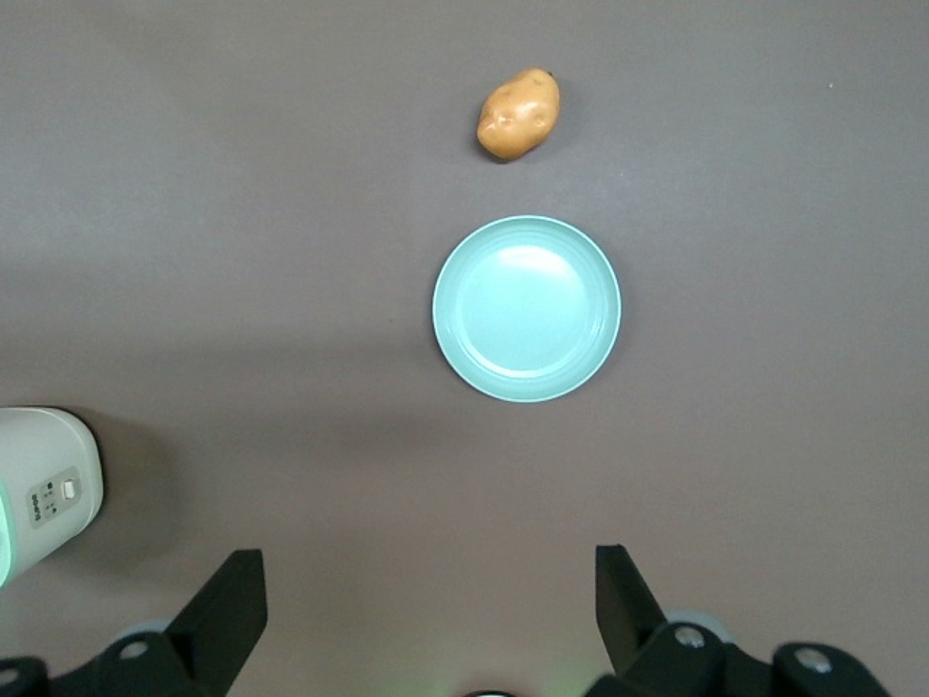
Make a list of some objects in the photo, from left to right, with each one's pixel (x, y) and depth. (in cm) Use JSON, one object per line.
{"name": "white cylindrical device", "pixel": [51, 482], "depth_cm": 56.8}
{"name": "brown potato", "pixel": [518, 115], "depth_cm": 53.5}
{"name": "turquoise plate", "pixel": [527, 308], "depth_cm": 60.6}

